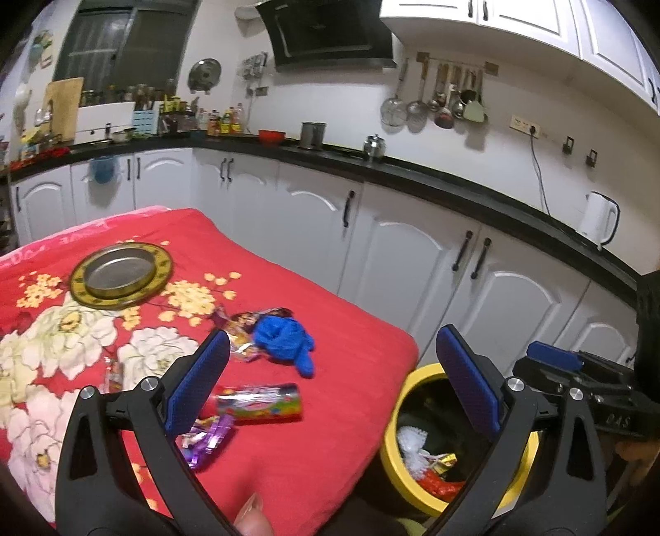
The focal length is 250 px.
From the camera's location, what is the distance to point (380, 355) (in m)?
0.30

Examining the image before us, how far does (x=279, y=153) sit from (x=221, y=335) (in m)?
0.98

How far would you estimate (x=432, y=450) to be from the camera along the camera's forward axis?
0.42 m

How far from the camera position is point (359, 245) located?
860 millimetres

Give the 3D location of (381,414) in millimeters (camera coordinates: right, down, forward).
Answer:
(55, 161, 230)

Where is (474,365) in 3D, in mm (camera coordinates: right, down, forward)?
(54, 38, 78)

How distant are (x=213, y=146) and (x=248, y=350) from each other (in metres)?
1.33

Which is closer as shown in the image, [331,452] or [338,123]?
[331,452]

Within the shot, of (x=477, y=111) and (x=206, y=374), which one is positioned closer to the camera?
(x=206, y=374)

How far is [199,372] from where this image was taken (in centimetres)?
8.0

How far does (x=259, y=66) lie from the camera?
1543 millimetres

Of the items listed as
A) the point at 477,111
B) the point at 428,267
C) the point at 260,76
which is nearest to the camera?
the point at 428,267

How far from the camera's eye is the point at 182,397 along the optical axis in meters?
0.07

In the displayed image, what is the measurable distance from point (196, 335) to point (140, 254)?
220mm

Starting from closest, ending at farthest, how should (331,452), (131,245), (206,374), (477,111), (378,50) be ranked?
(206,374), (331,452), (131,245), (477,111), (378,50)

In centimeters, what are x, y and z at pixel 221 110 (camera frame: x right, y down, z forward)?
(-94.0, -131.8, 176.9)

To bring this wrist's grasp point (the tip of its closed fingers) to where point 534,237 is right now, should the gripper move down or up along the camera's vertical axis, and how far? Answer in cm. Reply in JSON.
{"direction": "up", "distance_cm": 10.1}

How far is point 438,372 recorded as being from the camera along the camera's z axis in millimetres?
360

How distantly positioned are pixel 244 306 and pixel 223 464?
21.4cm

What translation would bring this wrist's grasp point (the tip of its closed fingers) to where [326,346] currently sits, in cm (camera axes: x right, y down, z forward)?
(-0.4, 6.8, 16.9)

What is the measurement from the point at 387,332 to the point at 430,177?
1.01 m

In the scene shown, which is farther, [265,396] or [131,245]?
[131,245]

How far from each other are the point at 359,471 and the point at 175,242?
0.47 meters

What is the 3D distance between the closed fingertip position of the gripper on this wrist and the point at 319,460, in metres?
0.14

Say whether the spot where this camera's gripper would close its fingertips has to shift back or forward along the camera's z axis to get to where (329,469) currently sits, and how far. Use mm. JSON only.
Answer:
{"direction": "forward", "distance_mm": 34}

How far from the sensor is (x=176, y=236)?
0.45 m

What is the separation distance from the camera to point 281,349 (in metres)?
0.26
